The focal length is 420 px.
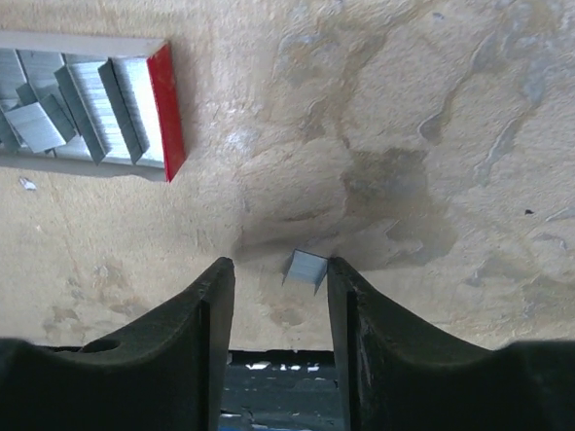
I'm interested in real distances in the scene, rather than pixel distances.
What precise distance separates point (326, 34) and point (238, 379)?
163 millimetres

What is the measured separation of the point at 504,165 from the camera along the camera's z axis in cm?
11.9

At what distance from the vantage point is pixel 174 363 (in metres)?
0.071

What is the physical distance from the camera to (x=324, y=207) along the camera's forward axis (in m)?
0.136

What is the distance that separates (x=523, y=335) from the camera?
0.161 m

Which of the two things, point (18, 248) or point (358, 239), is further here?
point (18, 248)

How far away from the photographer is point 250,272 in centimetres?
16.0

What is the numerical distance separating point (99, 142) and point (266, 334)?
0.106 m

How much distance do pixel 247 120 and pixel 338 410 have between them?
0.156m

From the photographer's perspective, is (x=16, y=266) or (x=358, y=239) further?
(x=16, y=266)

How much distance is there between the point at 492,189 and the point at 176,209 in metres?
0.101

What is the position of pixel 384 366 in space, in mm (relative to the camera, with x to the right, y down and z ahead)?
(16, 25, 69)

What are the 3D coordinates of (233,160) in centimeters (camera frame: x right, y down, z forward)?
(-1.6, -1.7, 13.0)

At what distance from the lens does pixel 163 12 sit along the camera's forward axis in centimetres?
10.5

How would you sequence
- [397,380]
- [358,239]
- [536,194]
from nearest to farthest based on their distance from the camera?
[397,380] → [536,194] → [358,239]

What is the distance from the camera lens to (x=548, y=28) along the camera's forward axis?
0.096 meters

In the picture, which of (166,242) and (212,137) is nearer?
(212,137)

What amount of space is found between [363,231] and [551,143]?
58 mm

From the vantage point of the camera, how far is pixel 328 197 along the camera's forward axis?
134mm

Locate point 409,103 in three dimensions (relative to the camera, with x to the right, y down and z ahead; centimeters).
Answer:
(3.2, -2.9, 11.1)

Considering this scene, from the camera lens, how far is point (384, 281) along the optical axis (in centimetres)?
15.3

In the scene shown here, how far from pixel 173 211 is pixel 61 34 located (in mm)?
62

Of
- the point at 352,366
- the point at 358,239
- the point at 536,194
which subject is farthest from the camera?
the point at 358,239
